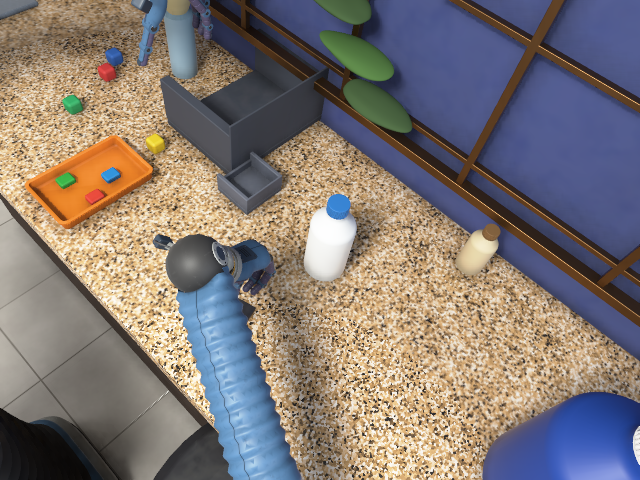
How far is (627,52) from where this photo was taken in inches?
28.98

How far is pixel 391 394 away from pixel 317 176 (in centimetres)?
54.1

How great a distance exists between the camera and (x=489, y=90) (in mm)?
930

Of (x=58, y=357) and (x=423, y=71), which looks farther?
(x=58, y=357)

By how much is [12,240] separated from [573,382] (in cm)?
205.4

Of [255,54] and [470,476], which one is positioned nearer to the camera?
[470,476]

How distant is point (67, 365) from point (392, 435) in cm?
136.3

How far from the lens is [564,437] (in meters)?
0.682

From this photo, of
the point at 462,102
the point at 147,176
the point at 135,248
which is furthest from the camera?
the point at 147,176

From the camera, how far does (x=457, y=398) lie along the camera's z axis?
3.153ft

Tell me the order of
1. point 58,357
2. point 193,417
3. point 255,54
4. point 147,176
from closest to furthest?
point 147,176, point 255,54, point 193,417, point 58,357

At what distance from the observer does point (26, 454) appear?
3.500ft

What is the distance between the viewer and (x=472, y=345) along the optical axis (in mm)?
1025

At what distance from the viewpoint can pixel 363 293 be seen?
1061 mm

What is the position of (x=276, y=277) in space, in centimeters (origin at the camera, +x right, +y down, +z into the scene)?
(-9.1, 7.9, 105.7)

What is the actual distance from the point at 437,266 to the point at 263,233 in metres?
0.394

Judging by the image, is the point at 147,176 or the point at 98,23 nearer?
the point at 147,176

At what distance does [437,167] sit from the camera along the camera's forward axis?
1.076 metres

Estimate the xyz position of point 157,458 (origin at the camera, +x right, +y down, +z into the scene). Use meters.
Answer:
(-0.539, 0.724, 1.666)

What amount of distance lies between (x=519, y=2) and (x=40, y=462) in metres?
1.313

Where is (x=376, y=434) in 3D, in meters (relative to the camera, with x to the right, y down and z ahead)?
(0.102, 0.351, 0.907)

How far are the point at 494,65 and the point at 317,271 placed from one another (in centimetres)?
50.9

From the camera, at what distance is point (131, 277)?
3.337 ft
